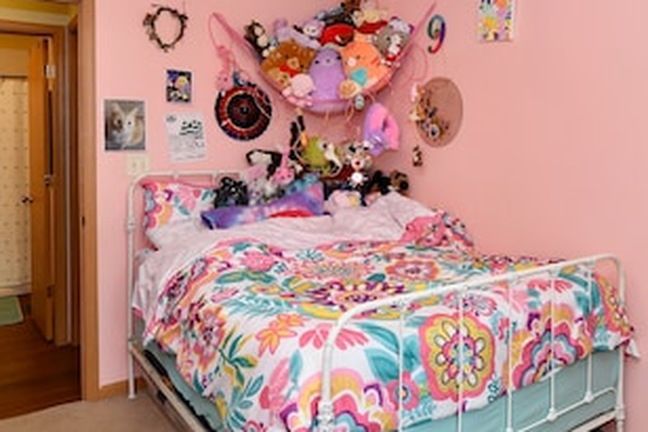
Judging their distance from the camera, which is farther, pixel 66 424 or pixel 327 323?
pixel 66 424

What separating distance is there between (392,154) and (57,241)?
2.44 m

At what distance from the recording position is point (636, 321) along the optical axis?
2291 mm

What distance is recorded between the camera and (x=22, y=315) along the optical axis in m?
4.99

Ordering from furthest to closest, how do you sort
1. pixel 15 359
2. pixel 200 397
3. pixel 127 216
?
pixel 15 359 → pixel 127 216 → pixel 200 397

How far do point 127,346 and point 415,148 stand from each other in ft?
6.60

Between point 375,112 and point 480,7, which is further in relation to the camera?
point 375,112

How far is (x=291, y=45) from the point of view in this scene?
350 cm

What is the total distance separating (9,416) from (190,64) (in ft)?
6.89

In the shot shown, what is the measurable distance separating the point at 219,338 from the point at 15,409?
1.97 meters

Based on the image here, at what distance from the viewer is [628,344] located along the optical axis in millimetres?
2266

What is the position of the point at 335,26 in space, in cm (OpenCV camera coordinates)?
(8, -121, 351)

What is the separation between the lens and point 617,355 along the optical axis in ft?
7.48

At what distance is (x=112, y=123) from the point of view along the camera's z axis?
327cm

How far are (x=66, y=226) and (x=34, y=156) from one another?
99cm

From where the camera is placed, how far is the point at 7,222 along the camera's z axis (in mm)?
5340

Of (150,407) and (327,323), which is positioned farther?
(150,407)

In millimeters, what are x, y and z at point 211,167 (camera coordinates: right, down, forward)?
(-674, -316, 3593)

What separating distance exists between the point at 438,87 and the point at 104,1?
191cm

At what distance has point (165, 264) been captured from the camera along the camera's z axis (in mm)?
2797

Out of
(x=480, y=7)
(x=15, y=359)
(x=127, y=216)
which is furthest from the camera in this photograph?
(x=15, y=359)

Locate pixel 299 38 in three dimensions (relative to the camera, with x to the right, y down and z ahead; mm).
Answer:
(-139, -1125, 3535)

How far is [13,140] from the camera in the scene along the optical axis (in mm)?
5255
